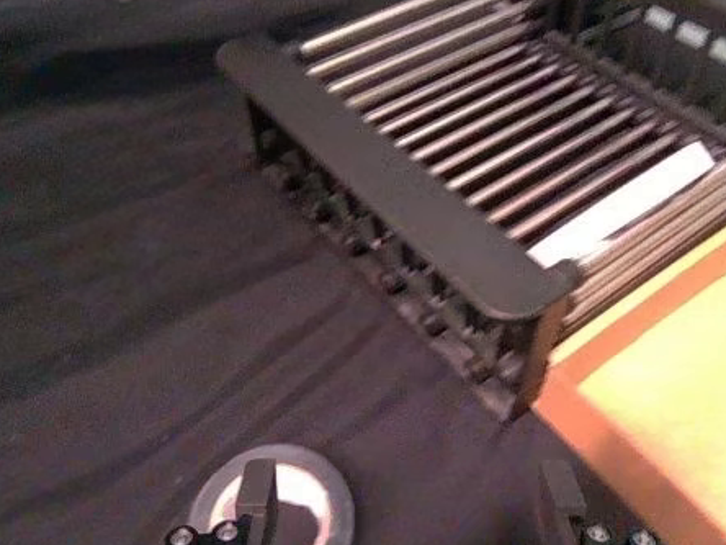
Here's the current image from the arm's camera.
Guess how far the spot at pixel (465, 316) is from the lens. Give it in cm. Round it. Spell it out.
Twenty-nine centimetres

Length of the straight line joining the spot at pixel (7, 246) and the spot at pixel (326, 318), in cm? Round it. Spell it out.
Nineteen centimetres

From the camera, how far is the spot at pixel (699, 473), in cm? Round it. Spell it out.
Twenty-six centimetres

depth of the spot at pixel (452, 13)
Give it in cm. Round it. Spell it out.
Forty centimetres

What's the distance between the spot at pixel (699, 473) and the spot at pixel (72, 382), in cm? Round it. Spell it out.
Twenty-eight centimetres

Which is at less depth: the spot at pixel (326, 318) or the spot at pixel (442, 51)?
The spot at pixel (326, 318)

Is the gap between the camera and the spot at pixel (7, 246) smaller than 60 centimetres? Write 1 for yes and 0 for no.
1

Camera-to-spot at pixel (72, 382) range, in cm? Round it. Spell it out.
Thirty centimetres

